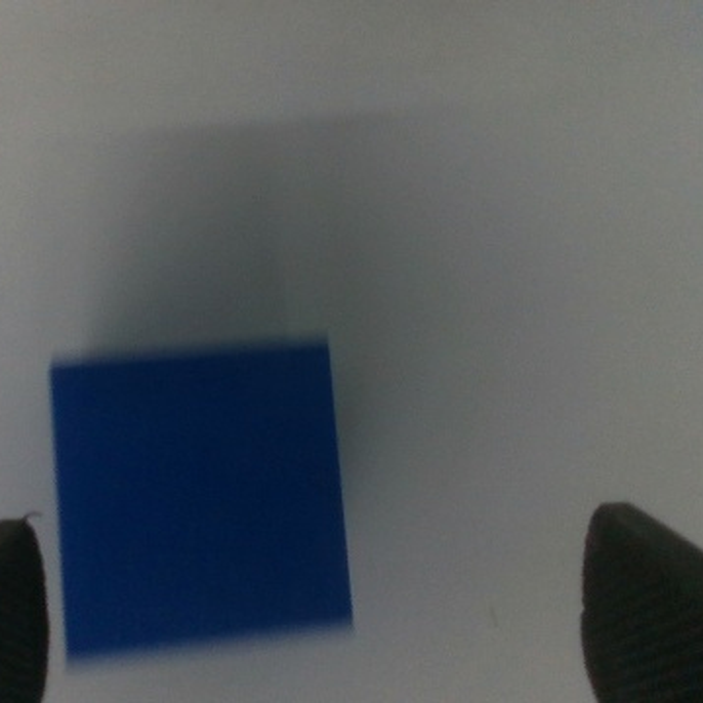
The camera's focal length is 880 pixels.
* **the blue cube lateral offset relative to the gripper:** left 2 cm
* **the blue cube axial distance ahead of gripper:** 4 cm
